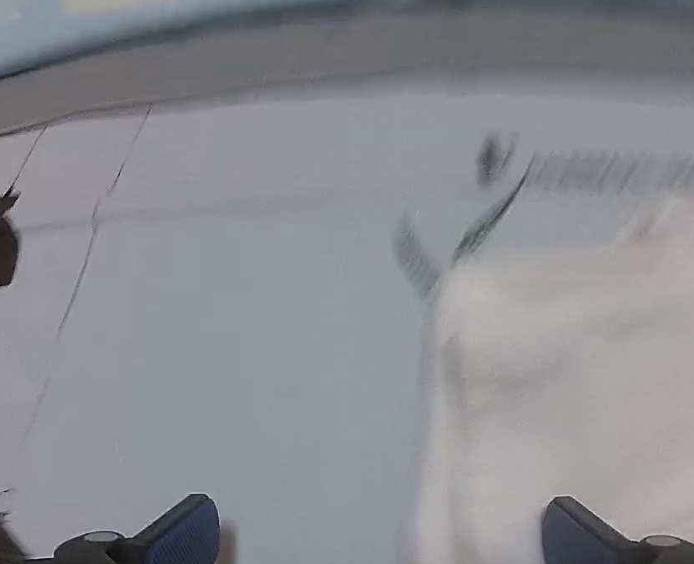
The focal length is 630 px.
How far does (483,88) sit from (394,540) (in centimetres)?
20.9

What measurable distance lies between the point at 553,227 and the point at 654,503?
108 mm

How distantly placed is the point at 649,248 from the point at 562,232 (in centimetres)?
3.3

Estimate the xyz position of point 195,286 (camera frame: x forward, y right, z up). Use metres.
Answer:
(0.226, -0.056, -0.001)

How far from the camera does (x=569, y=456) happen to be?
168mm

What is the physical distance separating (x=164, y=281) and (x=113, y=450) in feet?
0.225

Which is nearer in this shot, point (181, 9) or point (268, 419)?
point (268, 419)

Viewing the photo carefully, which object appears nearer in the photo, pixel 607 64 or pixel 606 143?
pixel 606 143

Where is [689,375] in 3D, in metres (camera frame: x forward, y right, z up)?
(0.178, 0.110, -0.028)

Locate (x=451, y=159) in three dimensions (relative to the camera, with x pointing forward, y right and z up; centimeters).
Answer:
(25.2, 4.2, 5.1)

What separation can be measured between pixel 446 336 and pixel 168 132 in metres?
0.176

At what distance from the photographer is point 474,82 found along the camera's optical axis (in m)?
0.286

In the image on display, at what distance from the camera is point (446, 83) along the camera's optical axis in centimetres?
28.7

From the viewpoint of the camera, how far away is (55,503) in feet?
0.584

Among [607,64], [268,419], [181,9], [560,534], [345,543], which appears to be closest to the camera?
[560,534]

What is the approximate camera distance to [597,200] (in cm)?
22.9

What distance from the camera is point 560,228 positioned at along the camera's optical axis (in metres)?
0.222

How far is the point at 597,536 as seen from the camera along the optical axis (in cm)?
10.8

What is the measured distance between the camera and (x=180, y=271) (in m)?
0.232

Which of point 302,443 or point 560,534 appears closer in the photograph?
point 560,534

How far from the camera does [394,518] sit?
0.164 m

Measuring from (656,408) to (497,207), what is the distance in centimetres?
9.6

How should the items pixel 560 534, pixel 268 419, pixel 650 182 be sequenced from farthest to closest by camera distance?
pixel 650 182 > pixel 268 419 > pixel 560 534
